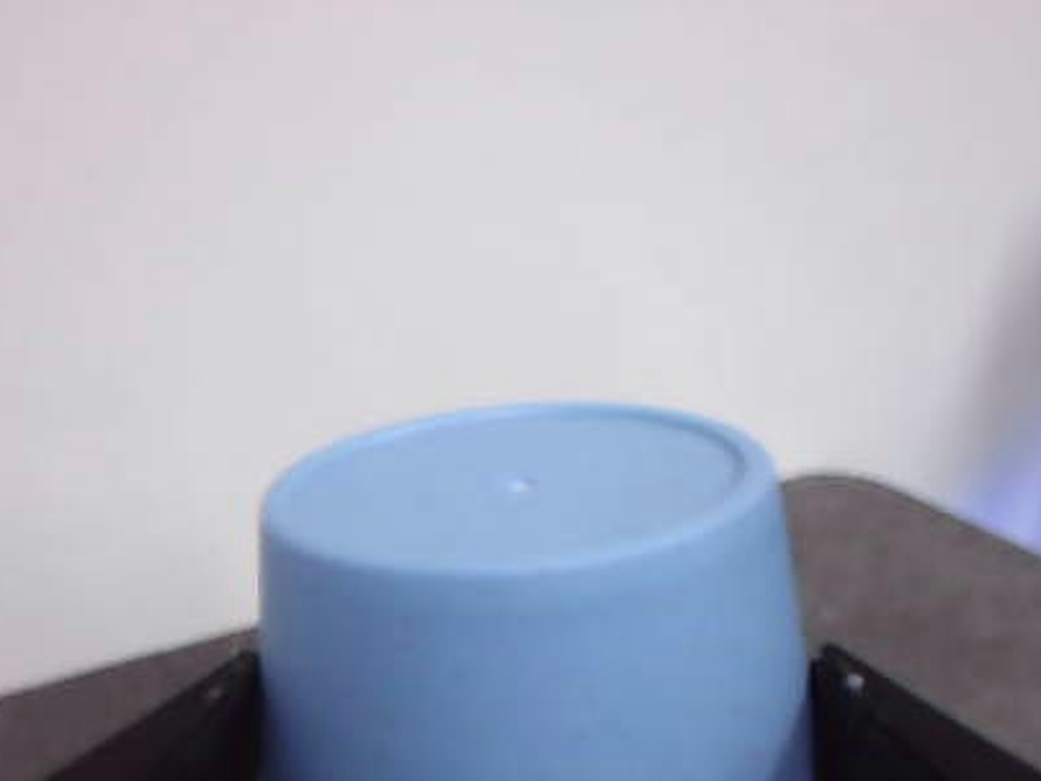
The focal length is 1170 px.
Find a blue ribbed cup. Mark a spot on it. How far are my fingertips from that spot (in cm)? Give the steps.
Where the fingertips would meet: at (535, 689), depth ≈ 13.3 cm
Blue ribbed cup: at (534, 735), depth ≈ 10.5 cm
Forward = object depth - fingertip depth = 10.5 - 13.3 = -2.8 cm
Right of the fingertips ≈ 0.0 cm
Down from the fingertips ≈ -0.1 cm
Straight-line distance = √(forward² + right² + down²) = √((-2.8)² + 0.0² + (-0.1)²) = 2.8 cm
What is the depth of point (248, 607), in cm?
70.5
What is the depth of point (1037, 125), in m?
0.917
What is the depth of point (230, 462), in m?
0.664
